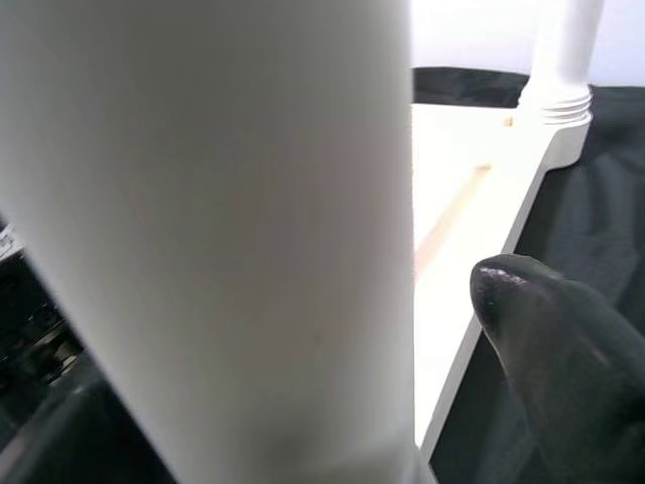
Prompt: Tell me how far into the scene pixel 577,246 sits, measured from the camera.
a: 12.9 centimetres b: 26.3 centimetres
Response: b: 26.3 centimetres

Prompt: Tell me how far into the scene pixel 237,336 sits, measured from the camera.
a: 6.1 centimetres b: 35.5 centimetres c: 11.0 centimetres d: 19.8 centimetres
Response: a: 6.1 centimetres

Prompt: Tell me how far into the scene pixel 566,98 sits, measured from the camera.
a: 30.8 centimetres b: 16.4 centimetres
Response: a: 30.8 centimetres

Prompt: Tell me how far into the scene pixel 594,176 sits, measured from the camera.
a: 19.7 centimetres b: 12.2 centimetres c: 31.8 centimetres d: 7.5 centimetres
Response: c: 31.8 centimetres

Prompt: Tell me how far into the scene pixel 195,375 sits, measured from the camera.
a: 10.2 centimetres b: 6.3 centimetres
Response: b: 6.3 centimetres

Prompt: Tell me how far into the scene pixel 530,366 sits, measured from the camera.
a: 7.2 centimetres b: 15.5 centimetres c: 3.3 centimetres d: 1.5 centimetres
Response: a: 7.2 centimetres

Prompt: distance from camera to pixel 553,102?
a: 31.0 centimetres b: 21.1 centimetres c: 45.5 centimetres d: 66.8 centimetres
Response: a: 31.0 centimetres

